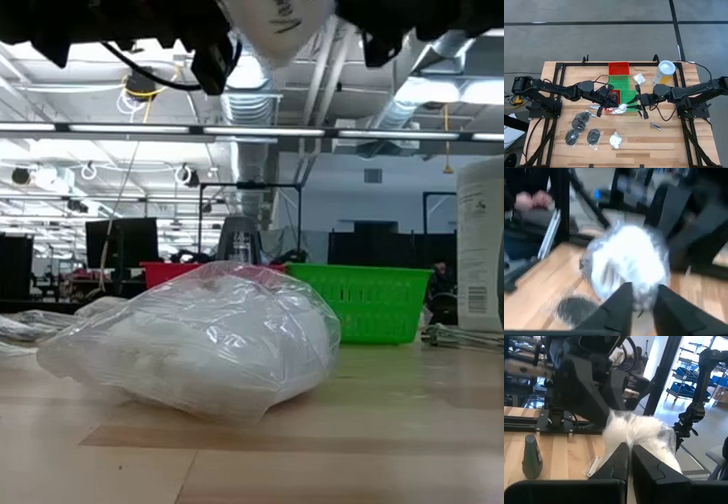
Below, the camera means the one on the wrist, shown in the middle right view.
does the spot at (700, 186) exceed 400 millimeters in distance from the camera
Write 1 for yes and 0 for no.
0
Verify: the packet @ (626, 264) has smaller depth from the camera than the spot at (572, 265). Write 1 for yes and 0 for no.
1
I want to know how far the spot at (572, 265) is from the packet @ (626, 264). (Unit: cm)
Best guess: 47.5 centimeters.
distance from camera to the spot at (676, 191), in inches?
Approximately 6.6 inches.
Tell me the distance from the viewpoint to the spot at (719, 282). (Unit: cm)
Its depth is about 56.5 centimeters.
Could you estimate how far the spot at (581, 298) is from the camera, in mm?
It's about 452 millimeters away.
